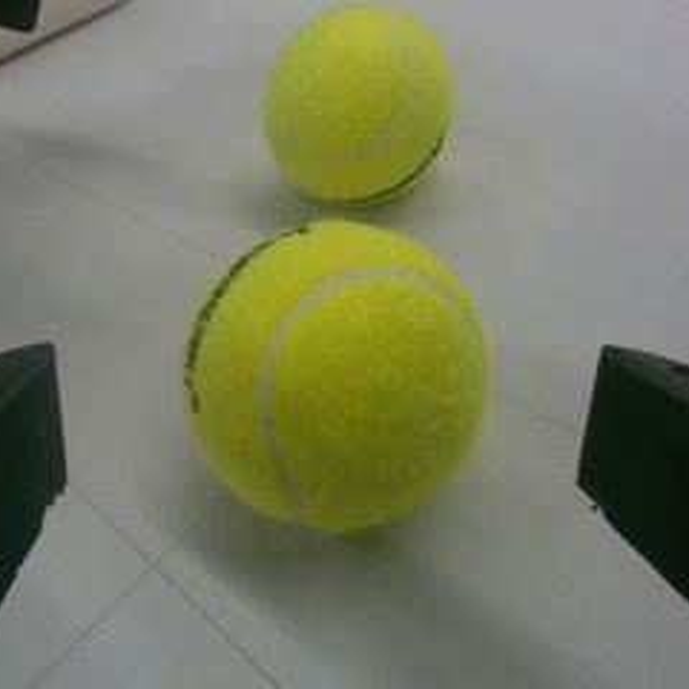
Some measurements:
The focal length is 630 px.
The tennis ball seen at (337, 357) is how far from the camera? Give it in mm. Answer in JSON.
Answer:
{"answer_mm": 109}
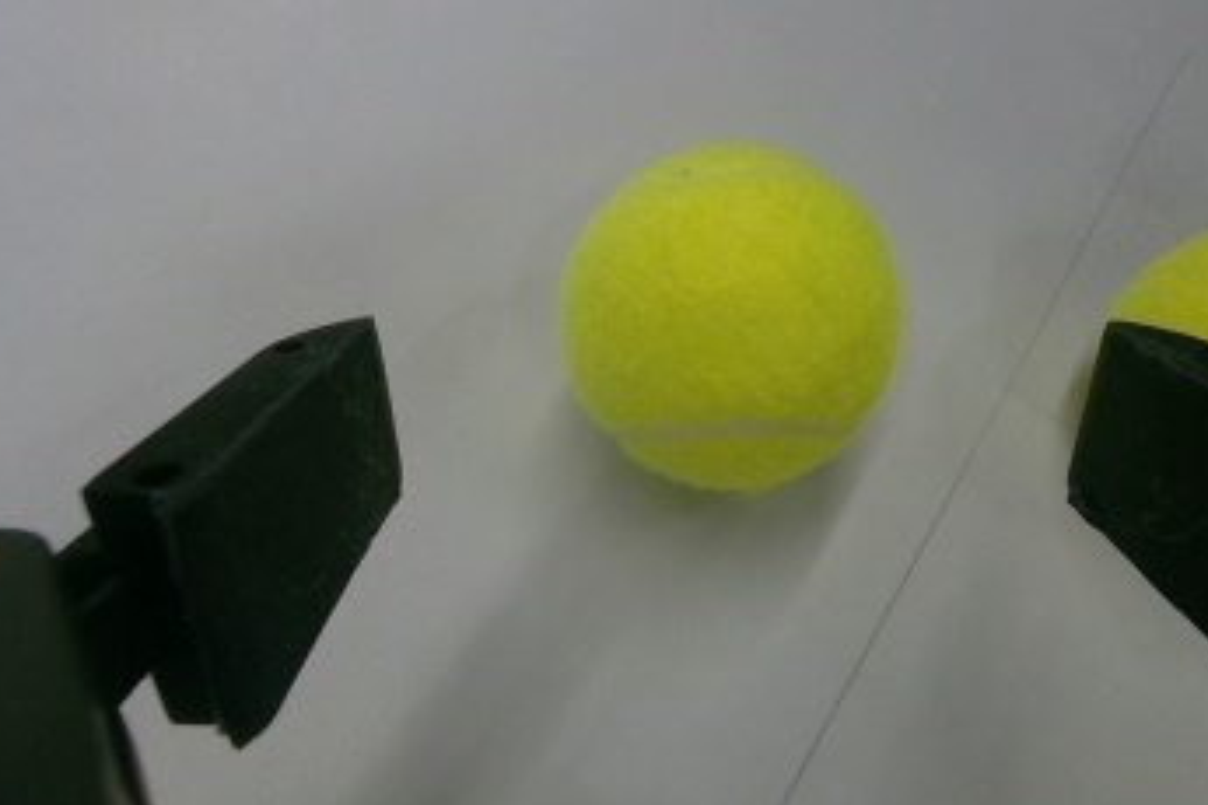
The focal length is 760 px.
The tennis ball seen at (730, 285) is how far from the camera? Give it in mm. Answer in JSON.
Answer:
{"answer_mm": 119}
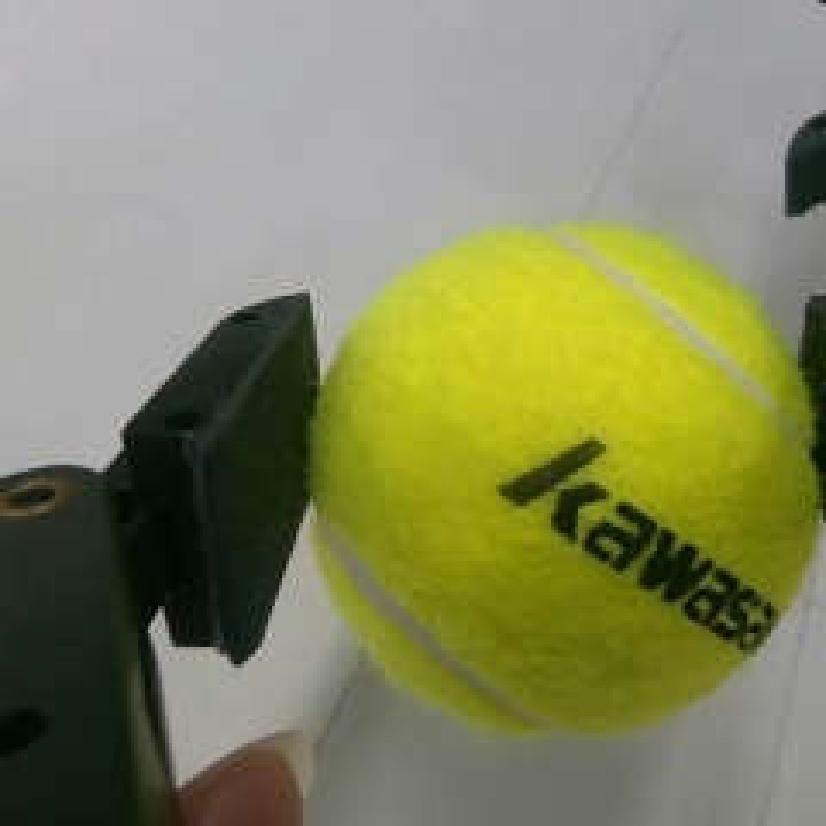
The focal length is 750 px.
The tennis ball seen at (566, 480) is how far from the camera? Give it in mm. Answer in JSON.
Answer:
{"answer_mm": 77}
